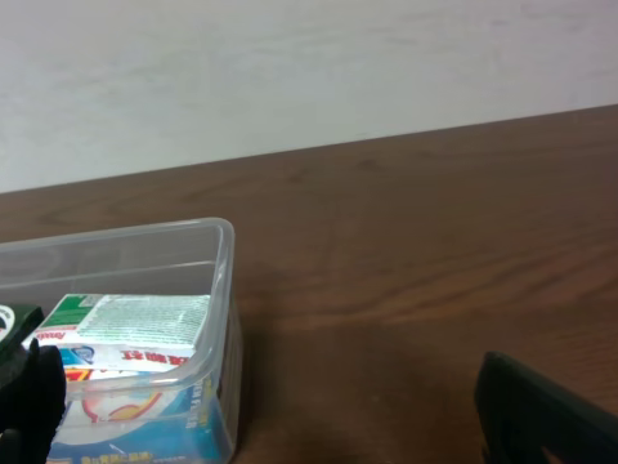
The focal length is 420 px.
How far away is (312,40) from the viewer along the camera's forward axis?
1.696ft

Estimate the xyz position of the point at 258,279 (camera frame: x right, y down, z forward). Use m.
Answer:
(-0.047, 0.042, 0.376)

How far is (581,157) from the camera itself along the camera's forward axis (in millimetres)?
499

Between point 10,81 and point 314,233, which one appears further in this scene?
point 10,81

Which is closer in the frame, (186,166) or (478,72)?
(478,72)

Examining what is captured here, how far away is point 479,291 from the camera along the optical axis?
1.106 ft

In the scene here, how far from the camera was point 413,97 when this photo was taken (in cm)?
56.8

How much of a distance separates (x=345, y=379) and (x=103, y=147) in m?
0.48

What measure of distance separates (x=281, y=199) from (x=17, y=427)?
0.42 meters

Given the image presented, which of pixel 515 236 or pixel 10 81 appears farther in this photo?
pixel 10 81

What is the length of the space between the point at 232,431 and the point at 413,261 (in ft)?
0.70

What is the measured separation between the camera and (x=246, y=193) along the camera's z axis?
1.690 ft

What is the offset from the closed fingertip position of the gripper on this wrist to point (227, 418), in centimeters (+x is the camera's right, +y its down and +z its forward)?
(-3.6, 6.9, 13.3)

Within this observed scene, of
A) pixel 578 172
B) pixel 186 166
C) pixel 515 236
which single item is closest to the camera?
pixel 515 236

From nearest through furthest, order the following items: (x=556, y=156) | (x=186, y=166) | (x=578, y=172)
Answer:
(x=578, y=172), (x=556, y=156), (x=186, y=166)

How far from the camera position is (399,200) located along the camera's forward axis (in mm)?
463

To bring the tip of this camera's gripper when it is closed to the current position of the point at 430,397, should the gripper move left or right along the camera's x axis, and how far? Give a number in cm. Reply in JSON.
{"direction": "right", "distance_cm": 8.3}

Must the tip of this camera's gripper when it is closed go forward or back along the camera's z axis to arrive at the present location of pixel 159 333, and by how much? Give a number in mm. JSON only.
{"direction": "forward", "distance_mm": 157}

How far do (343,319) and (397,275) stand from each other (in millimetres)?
68

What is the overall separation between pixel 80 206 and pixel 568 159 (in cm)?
60.2

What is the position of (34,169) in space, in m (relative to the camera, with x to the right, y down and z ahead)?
(-0.411, -0.093, 0.584)

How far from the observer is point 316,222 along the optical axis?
44.5 cm

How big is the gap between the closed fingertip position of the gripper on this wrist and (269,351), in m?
0.22

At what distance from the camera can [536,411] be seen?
80 mm

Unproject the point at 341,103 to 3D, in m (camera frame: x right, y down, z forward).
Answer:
(0.043, -0.171, 0.564)

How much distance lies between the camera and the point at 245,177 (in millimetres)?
554

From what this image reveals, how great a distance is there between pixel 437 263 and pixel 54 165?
1.785 feet
